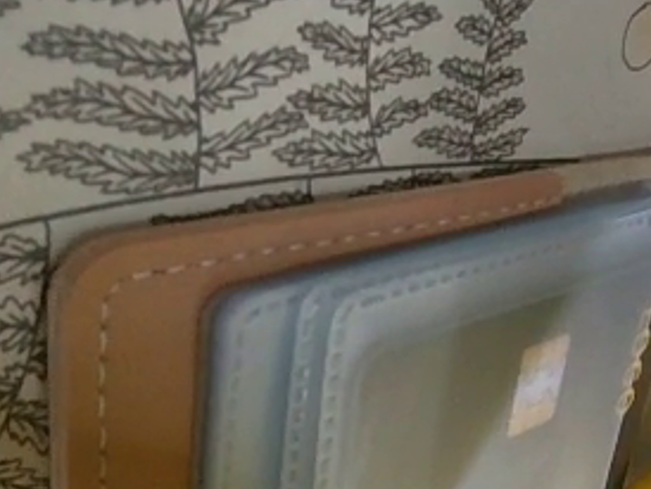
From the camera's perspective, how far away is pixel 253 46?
75 mm

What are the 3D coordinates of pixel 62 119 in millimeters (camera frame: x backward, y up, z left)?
(-66, 9, 19)

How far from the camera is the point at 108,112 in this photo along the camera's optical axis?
0.07 metres

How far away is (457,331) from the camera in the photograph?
0.09 meters

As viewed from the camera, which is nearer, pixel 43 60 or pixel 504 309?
pixel 43 60

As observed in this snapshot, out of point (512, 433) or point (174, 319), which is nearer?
point (174, 319)

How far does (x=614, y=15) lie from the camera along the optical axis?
106 mm

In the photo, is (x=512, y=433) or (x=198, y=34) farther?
(x=512, y=433)

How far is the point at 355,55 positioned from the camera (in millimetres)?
83

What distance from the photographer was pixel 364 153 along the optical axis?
0.09 meters

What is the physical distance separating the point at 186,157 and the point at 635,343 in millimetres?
66

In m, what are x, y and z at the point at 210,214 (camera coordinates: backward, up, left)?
(-0.078, 0.002, 0.010)

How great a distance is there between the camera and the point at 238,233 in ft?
0.25

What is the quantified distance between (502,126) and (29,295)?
5.3cm

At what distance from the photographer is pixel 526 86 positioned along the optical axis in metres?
0.10

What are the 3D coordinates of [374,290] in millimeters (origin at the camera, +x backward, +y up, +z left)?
(-81, -4, -4)

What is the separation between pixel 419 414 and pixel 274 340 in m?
0.02

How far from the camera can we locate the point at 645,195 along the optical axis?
0.365ft

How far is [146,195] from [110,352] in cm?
1.3

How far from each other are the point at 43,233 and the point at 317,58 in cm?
2.8

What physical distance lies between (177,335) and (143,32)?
0.02 metres
